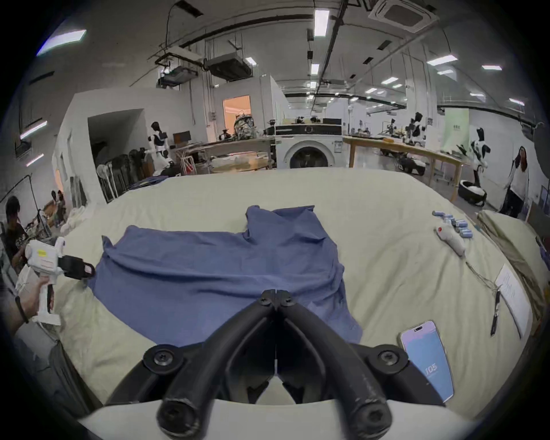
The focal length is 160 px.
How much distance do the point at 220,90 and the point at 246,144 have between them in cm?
584.1

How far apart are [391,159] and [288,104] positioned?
5551mm

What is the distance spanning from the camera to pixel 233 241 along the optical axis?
0.364 metres

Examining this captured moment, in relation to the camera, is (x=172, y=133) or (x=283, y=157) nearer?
(x=283, y=157)

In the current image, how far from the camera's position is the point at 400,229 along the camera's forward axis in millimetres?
351

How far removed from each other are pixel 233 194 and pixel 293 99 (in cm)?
851.9

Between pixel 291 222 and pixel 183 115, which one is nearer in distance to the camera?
pixel 291 222

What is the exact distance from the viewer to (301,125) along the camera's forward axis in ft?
4.003

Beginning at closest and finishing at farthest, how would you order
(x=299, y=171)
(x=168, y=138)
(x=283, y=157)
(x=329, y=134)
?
(x=299, y=171) → (x=329, y=134) → (x=283, y=157) → (x=168, y=138)

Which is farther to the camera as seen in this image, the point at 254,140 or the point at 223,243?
the point at 254,140

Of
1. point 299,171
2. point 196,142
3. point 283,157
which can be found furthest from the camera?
point 196,142

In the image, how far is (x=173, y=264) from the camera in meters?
0.309

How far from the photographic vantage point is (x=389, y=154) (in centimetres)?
481.2

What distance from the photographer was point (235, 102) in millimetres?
5212

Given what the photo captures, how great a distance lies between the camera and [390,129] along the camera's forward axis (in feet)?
14.897

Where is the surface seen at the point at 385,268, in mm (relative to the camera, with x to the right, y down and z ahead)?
(213, 93, 259)

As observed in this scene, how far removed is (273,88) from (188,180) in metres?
6.270

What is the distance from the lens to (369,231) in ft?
1.179

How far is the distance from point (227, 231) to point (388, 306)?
0.390 m

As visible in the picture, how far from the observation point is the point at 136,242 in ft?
1.224

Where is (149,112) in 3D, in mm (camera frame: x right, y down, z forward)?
(-3829, -3279, 3260)

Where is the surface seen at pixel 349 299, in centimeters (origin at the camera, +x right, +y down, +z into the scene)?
(11.9, 12.6, 22.2)

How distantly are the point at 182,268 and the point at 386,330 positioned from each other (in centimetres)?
38.4
